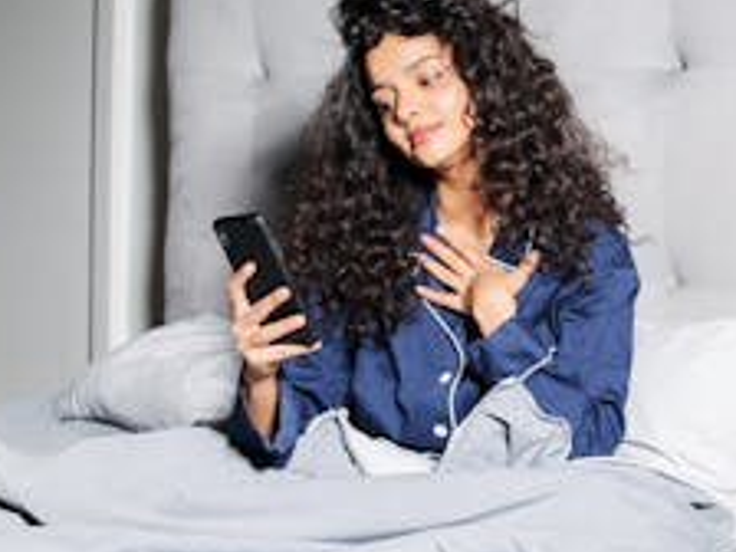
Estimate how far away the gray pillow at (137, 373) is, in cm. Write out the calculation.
Edges: (58, 400), (238, 383)
Actual size ≈ 26.6 cm
Size in pixels = √((238 - 58)² + (400 - 383)²) = 181 px
Focal length ≈ 1430 px
Distance = focal length · actual size / size in pixels = 1430 · 26.6 / 181 = 210.2 cm
